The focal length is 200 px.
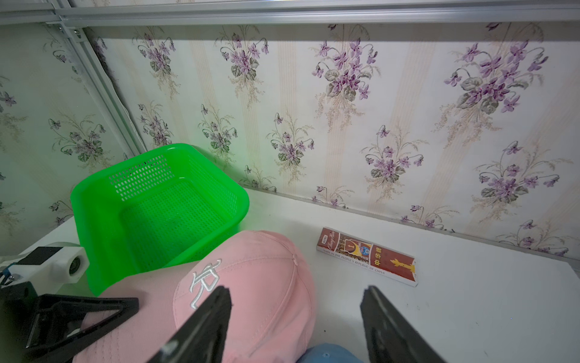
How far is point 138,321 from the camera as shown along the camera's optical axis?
0.213 meters

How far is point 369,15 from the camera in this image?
0.956 ft

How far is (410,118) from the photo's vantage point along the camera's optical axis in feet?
1.287

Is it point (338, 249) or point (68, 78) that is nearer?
point (338, 249)

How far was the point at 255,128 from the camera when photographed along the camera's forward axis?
0.517m

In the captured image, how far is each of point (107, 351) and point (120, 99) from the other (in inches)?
26.32

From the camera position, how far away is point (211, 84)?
492 millimetres

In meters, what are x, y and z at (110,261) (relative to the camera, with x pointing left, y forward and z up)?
(0.314, 0.352, -0.131)

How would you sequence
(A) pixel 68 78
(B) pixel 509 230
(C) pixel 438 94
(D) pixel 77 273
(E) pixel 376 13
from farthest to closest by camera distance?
1. (A) pixel 68 78
2. (B) pixel 509 230
3. (C) pixel 438 94
4. (E) pixel 376 13
5. (D) pixel 77 273

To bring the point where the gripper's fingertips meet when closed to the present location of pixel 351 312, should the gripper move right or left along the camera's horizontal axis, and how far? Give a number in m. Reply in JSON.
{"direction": "right", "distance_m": 0.100}

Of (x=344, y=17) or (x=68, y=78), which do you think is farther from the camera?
(x=68, y=78)

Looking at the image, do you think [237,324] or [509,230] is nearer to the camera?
[237,324]

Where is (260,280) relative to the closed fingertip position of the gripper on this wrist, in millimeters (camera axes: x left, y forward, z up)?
(34, 120, -48)

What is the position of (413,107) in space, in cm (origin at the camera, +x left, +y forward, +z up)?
(-22.7, 38.1, 12.7)

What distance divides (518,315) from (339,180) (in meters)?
0.374

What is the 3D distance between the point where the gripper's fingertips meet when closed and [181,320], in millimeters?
193

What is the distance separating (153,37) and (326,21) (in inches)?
16.45

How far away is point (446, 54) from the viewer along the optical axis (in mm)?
325

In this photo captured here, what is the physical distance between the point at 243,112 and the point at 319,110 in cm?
19.2

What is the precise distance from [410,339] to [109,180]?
0.646 metres

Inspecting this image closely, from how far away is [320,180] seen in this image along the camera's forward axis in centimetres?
53.2

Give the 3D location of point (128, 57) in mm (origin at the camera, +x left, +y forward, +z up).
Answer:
(423, 525, 295)

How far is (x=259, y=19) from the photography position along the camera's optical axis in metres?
0.337

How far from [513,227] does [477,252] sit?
0.336 feet

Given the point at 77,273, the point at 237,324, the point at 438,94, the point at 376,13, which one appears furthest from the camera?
the point at 438,94

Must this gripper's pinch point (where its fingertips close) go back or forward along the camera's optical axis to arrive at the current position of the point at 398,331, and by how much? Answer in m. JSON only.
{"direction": "back", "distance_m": 0.029}

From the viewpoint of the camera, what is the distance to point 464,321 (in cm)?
33.2
